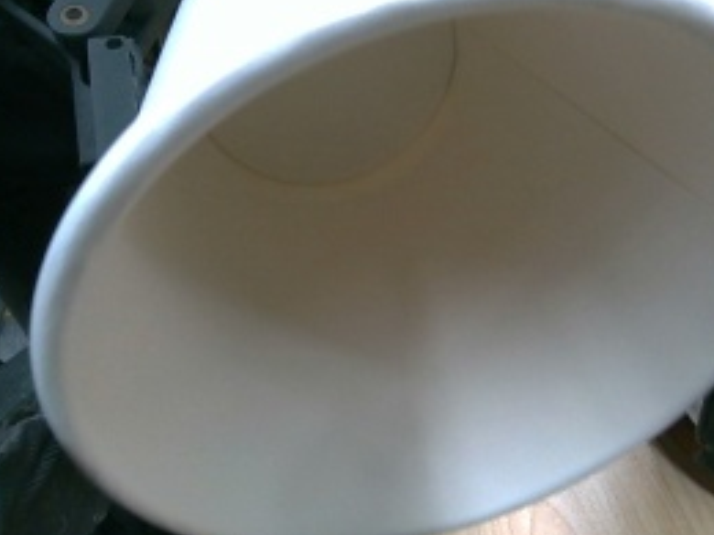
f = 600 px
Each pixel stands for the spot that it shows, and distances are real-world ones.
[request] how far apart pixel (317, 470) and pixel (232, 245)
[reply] 0.044 metres
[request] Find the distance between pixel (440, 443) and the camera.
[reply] 0.101 metres
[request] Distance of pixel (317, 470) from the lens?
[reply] 0.095 metres
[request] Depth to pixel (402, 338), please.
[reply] 0.113 metres
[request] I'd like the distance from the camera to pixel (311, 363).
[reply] 0.107 metres
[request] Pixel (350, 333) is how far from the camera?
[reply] 0.113 metres
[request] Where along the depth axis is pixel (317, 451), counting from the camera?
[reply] 0.097 metres
